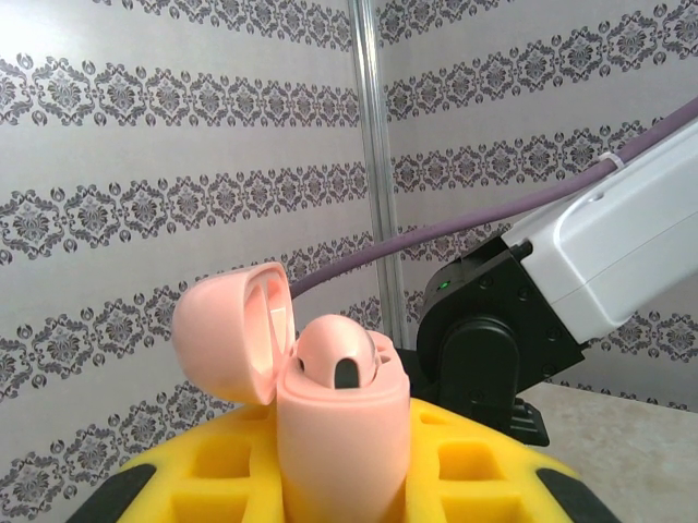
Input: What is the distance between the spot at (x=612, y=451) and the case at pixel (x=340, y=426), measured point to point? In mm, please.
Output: About 568 mm, straight-line.
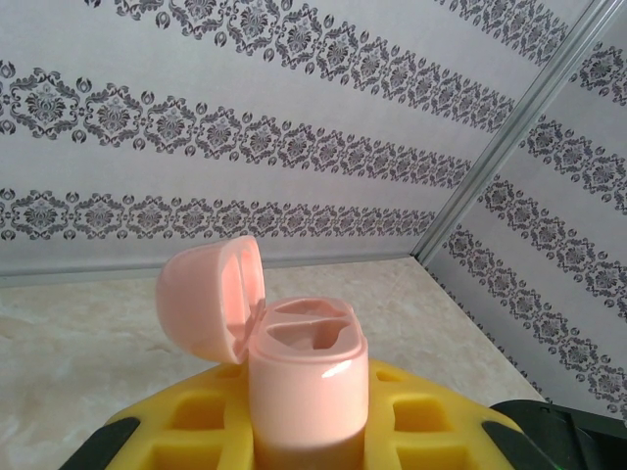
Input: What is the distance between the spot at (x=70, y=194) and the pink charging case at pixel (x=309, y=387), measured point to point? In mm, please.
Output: About 469 mm, straight-line.
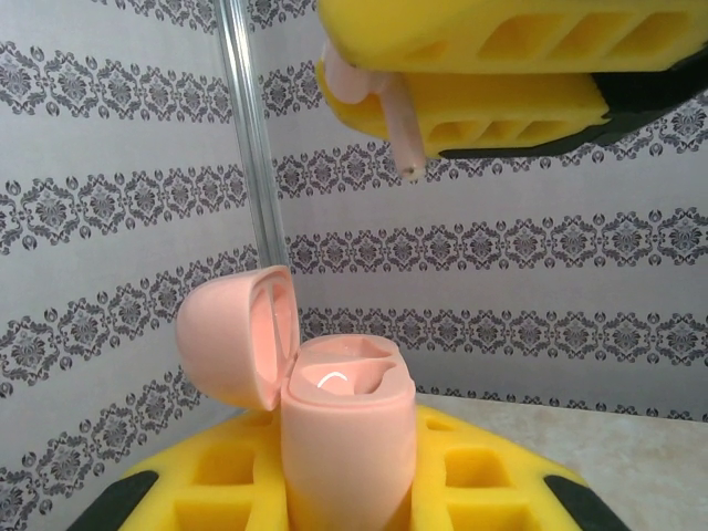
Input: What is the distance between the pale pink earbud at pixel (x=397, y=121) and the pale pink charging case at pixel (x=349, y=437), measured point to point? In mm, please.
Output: About 57 mm, straight-line.
